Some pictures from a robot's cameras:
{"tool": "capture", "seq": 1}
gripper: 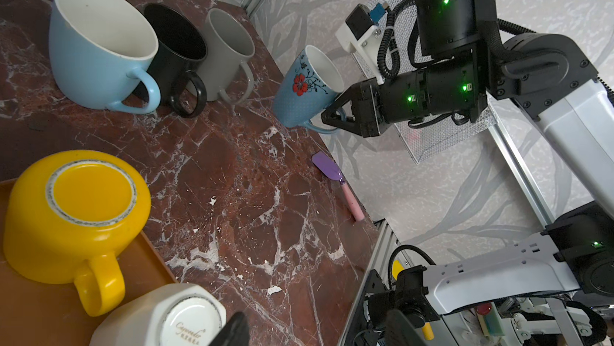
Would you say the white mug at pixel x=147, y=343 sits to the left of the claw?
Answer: yes
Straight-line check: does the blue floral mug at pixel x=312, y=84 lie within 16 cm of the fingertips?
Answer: no
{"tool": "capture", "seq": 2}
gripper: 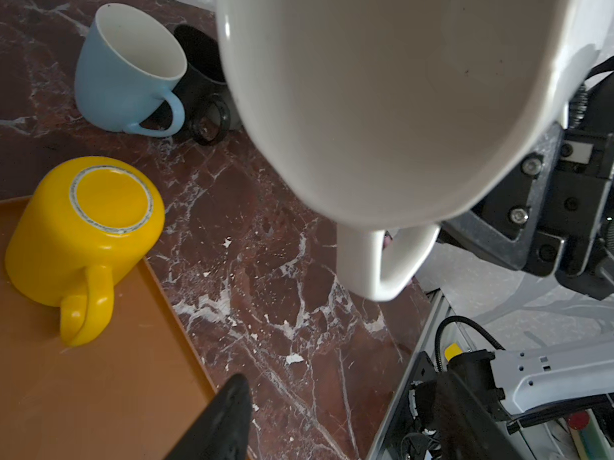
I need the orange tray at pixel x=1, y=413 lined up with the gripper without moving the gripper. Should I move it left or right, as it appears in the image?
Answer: right
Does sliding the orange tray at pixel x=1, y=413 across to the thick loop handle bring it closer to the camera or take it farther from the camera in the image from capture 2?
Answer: closer
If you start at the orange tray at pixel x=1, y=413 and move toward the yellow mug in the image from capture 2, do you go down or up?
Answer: up
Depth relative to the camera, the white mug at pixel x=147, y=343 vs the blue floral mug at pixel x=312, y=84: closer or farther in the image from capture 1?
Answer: closer
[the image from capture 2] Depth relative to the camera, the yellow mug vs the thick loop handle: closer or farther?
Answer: farther
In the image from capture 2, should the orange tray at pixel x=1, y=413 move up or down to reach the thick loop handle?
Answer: up
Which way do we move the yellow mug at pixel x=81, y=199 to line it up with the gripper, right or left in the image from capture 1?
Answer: right
